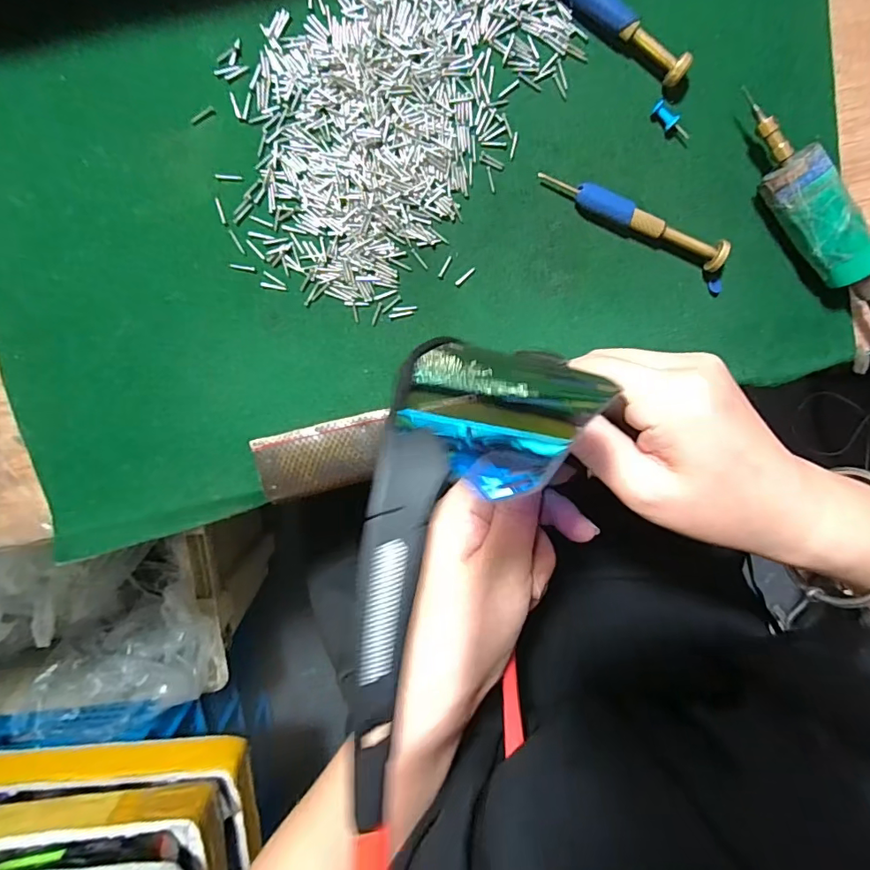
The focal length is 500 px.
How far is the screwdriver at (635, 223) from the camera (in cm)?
24.2
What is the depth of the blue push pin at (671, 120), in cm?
24.1
